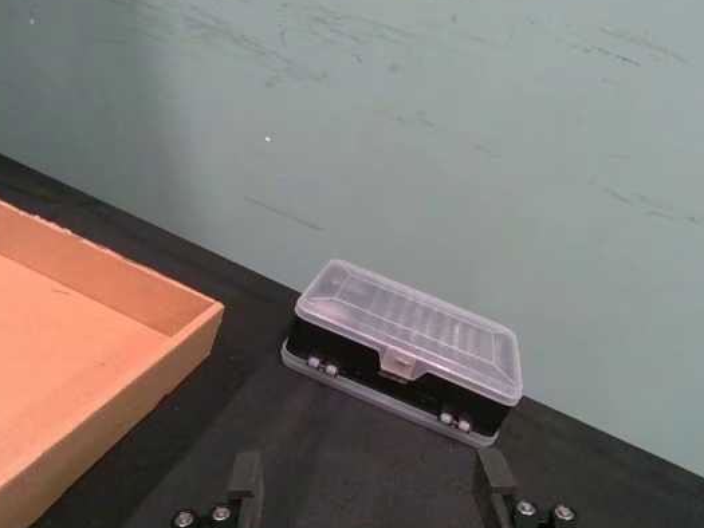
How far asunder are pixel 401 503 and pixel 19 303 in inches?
10.34

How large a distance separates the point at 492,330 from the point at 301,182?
396 millimetres

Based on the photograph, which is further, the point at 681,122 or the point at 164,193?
the point at 164,193

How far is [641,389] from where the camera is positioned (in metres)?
0.670

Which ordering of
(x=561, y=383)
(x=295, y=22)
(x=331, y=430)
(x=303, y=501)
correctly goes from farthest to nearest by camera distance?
(x=561, y=383)
(x=295, y=22)
(x=331, y=430)
(x=303, y=501)

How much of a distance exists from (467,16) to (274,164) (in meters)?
0.299

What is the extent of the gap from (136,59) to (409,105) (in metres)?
0.394

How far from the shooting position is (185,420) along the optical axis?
0.286m

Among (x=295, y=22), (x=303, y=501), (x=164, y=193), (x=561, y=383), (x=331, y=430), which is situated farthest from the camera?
(x=164, y=193)

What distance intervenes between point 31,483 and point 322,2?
0.605 m

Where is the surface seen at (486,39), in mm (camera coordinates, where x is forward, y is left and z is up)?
(600, -149, 250)

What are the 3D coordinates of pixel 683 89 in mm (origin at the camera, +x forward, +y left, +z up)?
(561, -340, 180)

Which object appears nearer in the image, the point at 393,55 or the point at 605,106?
the point at 605,106

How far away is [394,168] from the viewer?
0.676 m

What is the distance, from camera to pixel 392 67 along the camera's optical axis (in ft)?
2.096

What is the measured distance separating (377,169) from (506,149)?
15.8cm

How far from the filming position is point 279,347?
1.240 feet

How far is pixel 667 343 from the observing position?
0.642 m

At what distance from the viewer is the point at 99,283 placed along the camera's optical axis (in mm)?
346

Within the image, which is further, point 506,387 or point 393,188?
point 393,188

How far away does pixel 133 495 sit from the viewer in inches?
9.20

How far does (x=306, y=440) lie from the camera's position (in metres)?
0.304

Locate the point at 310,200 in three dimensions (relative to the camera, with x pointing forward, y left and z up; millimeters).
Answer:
(724, 57, 86)
